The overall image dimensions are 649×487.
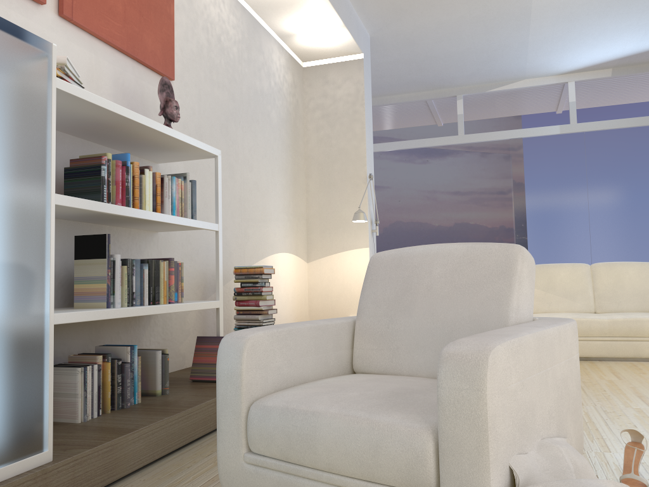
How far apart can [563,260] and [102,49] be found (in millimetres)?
6686

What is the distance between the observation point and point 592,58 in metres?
7.38

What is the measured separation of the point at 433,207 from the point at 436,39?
7.49 metres

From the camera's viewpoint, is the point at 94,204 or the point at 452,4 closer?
the point at 94,204

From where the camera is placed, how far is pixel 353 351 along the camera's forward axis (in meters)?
2.17

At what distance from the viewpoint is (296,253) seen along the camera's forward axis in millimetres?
5965

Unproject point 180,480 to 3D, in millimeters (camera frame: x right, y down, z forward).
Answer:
(-536, 883, 2091)

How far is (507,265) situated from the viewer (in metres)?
1.90

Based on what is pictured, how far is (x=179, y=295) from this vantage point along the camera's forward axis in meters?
3.10

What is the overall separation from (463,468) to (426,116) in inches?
348

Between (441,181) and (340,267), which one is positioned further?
(441,181)

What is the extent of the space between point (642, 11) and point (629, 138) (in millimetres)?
2045

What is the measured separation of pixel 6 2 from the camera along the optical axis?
2561 millimetres

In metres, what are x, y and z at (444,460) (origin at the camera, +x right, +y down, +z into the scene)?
(0.28, 0.50, 1.31)

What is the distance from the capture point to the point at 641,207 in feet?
24.9

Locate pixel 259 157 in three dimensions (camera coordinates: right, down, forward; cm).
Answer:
(-60, -79, 516)

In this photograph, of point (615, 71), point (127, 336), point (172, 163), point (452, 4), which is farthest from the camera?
point (615, 71)

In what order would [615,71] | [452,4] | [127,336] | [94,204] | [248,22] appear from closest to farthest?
[94,204], [127,336], [248,22], [452,4], [615,71]

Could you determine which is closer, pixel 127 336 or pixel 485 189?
pixel 127 336

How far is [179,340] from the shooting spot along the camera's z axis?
378cm

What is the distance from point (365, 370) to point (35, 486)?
3.75 ft

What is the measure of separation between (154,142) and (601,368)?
370 cm

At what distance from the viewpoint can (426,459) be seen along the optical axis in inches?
52.6
